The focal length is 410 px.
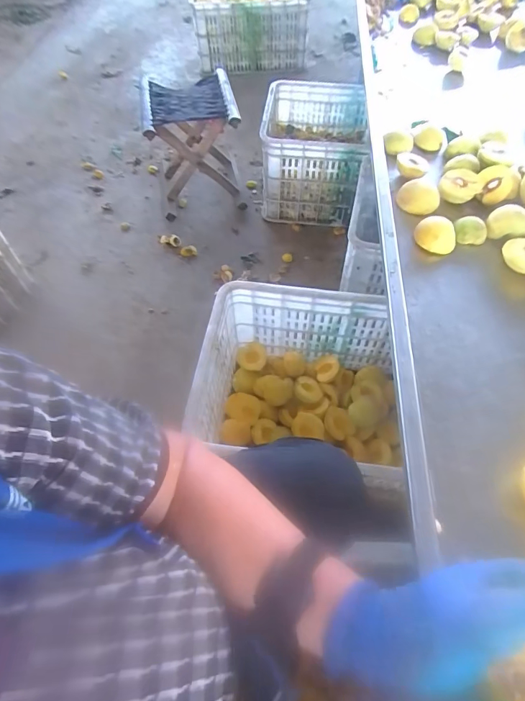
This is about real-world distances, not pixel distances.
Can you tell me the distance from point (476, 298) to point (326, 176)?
2.418 ft

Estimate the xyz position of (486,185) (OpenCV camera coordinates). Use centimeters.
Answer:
(41.6, -30.6, 75.4)

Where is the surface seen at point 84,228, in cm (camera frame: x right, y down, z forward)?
(-60.5, -41.4, 138.1)

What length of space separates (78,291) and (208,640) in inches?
45.58

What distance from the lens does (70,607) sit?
186 mm

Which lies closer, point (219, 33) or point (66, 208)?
point (66, 208)

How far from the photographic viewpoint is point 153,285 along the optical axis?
1219mm

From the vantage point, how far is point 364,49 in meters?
1.13

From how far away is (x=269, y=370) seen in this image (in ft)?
3.18

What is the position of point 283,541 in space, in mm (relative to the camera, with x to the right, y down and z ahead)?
(16, 145, 308)

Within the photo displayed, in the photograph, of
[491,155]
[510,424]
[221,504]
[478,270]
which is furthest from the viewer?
[491,155]

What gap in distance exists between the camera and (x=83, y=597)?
0.19 m

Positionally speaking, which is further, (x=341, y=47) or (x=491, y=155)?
(x=341, y=47)

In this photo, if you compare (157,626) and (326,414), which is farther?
(326,414)

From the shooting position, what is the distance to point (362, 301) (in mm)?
815

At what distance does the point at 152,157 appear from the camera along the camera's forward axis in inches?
63.13

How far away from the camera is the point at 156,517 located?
12.12 inches

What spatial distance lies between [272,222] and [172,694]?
51.35 inches

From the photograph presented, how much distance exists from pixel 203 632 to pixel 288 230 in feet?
4.12

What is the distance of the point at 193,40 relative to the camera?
2.06 metres

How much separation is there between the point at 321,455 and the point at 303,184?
3.214ft

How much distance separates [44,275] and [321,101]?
1.05 m

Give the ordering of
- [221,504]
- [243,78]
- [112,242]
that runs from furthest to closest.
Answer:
[243,78] → [112,242] → [221,504]
